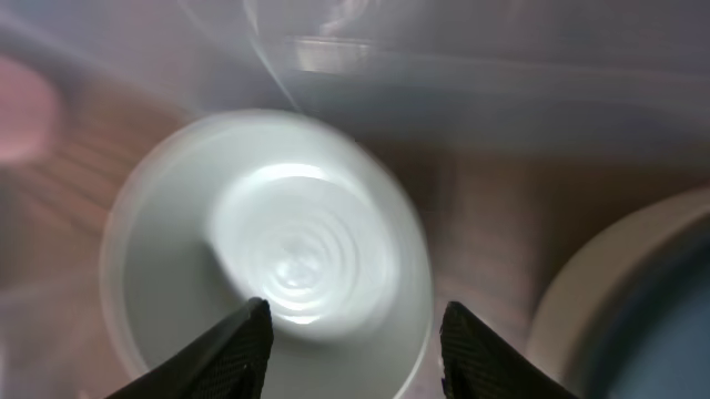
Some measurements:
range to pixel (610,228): 6.3 inches
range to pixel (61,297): 8.3 inches
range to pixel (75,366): 8.3 inches
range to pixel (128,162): 7.9 inches
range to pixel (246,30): 7.3 inches
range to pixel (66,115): 8.0 inches
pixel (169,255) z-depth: 5.7 inches
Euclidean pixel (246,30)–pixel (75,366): 8.5 inches
